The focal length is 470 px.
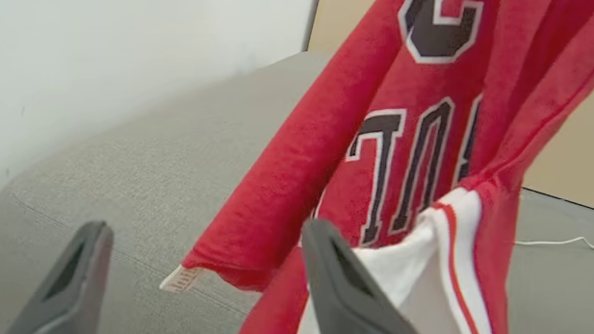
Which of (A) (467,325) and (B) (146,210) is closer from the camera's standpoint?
(A) (467,325)

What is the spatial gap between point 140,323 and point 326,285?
1.237 ft

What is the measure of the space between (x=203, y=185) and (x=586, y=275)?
3.629ft

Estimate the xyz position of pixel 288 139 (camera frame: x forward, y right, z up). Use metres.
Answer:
(0.240, -0.005, 0.014)

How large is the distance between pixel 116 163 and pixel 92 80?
287mm

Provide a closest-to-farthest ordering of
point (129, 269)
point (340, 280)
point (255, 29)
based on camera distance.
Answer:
point (340, 280) < point (129, 269) < point (255, 29)

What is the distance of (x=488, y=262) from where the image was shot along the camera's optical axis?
20.3 cm

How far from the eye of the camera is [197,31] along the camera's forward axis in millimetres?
1017

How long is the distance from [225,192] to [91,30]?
1.298 feet

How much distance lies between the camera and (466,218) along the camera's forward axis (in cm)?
19.1

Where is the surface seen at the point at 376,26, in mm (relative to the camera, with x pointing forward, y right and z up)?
(228, 35, 63)

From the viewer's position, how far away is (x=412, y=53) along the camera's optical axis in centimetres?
21.5

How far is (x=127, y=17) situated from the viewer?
777 mm

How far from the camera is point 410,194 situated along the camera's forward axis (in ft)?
0.74

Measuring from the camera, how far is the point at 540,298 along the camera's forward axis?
3.682 ft

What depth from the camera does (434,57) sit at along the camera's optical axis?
0.707ft

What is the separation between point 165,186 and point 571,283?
3.527 ft

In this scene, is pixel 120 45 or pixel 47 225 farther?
pixel 120 45

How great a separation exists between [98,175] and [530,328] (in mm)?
917

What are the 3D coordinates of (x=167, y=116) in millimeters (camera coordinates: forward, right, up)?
(671, -187, 74)

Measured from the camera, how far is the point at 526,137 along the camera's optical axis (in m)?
0.20

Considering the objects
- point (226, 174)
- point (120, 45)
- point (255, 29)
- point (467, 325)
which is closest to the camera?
point (467, 325)

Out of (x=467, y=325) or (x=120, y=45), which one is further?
(x=120, y=45)
